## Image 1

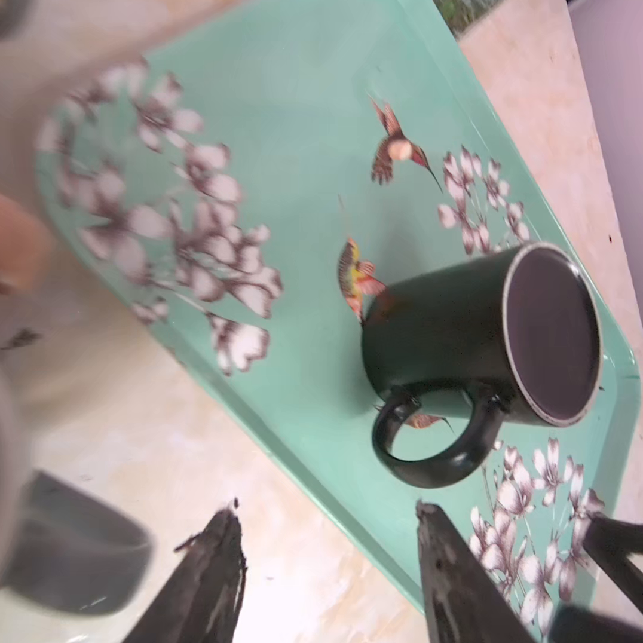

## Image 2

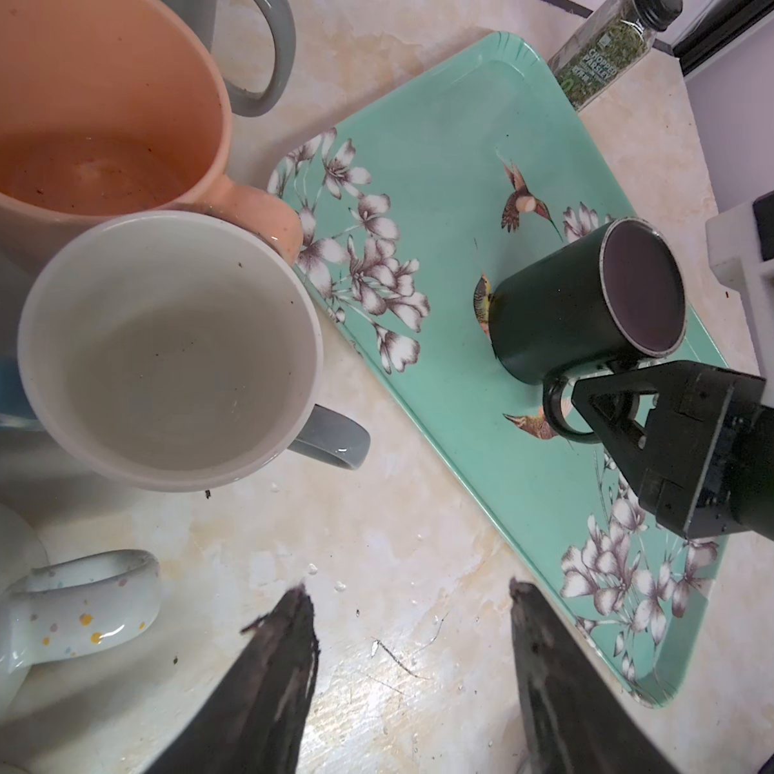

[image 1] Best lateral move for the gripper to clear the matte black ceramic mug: left.
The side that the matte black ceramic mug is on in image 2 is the right.
